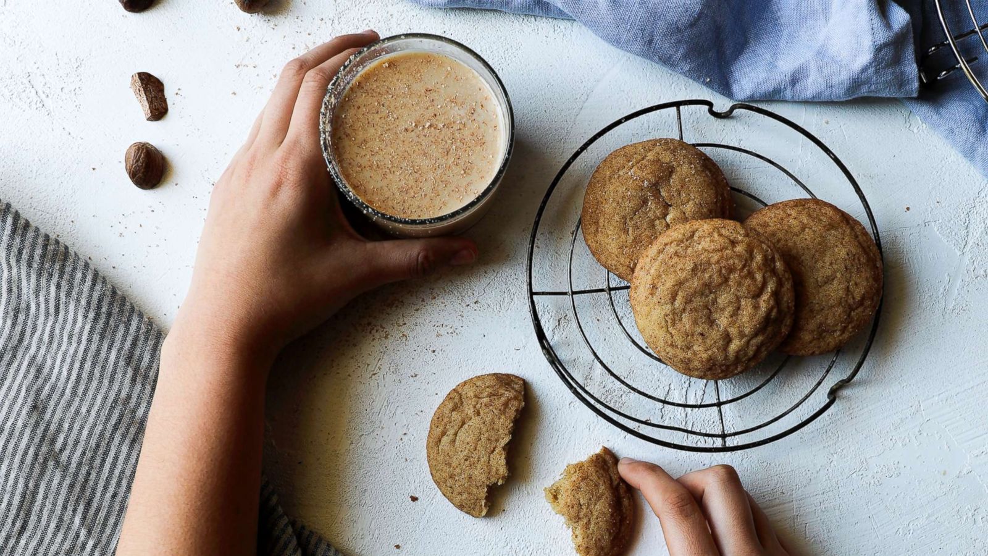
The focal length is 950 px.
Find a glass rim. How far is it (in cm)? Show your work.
Pixel: (339, 173)
Edges: (319, 128), (513, 141)
Span in the image = sqrt((513 - 319)^2 + (141 - 128)^2) = 194 px
Actual span: about 8.8 cm
Depth = focal length * actual span / span in the image = 950 * 8.8 / 194 = 43.1 cm
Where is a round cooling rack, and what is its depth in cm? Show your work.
Pixel: (605, 307)
Edges: (652, 442), (732, 106)
Span in the image = sqrt((732 - 652)^2 + (442 - 106)^2) = 345 px
Actual span: about 17.5 cm
Depth = focal length * actual span / span in the image = 950 * 17.5 / 345 = 48.2 cm
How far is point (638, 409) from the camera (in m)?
0.475
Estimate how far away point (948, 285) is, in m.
0.483
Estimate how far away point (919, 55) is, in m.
0.483
